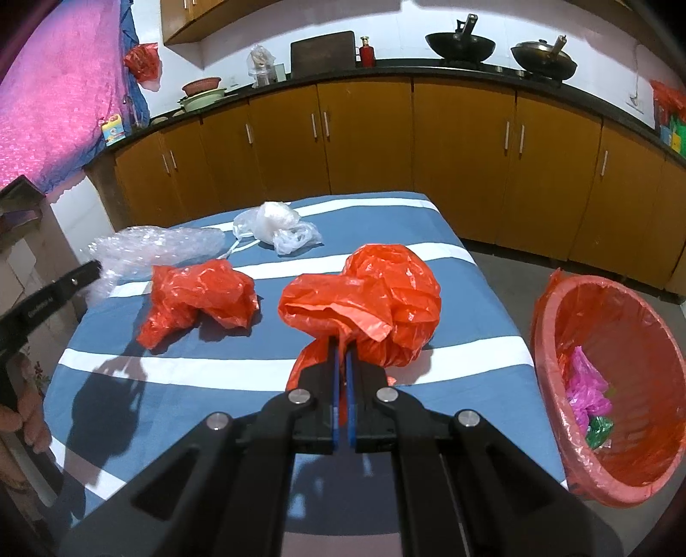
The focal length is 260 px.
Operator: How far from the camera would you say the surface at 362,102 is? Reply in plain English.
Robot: From where the picture was taken, the surface at 362,102 is about 84.2 cm away.
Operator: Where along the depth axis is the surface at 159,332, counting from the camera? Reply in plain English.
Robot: Relative to the camera, the surface at 159,332 sits at a depth of 20.7 cm.
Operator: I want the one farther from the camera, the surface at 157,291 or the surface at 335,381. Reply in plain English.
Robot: Between the surface at 157,291 and the surface at 335,381, the object deeper in the scene is the surface at 157,291.
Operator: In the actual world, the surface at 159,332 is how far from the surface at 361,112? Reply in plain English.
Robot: The 3D distance between the surface at 159,332 and the surface at 361,112 comes to 99.9 cm.
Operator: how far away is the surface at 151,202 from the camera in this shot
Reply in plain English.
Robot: The surface at 151,202 has a depth from the camera of 103.9 cm.
